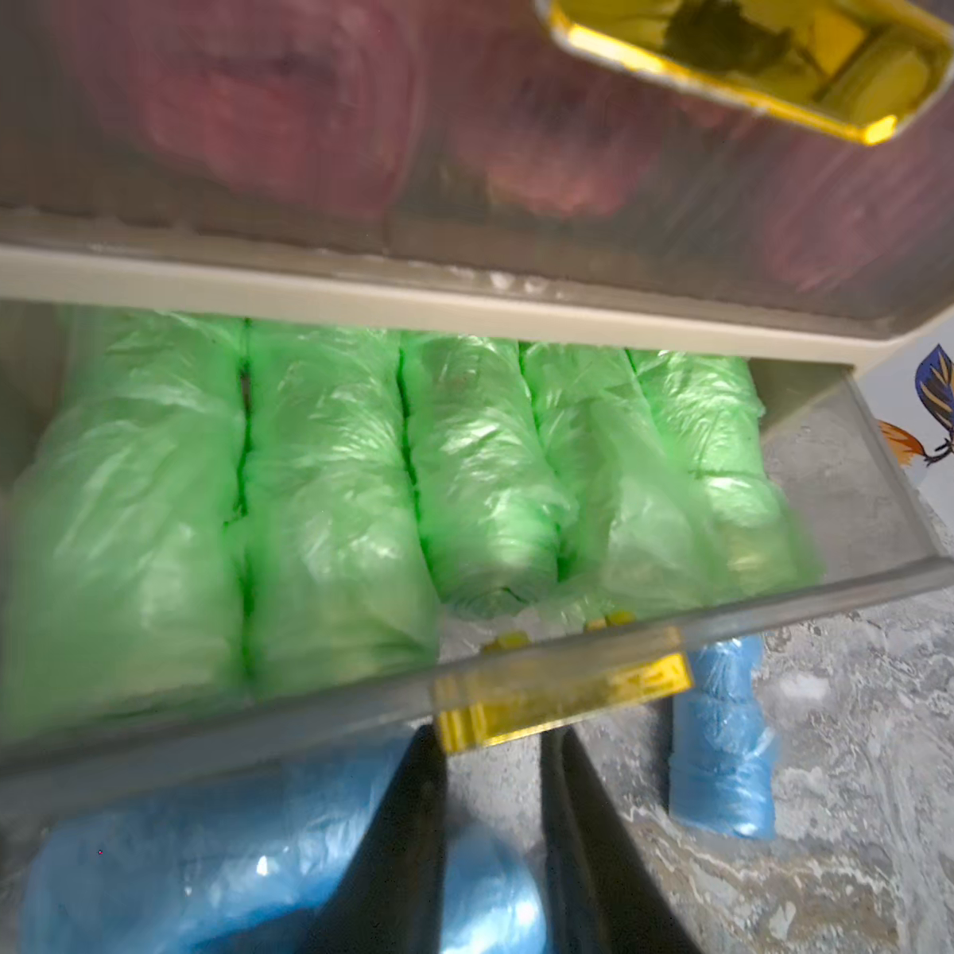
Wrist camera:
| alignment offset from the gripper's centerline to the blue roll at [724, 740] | 0.09 metres to the right and 0.10 metres down |
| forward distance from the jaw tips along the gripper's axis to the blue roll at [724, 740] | 0.08 metres |
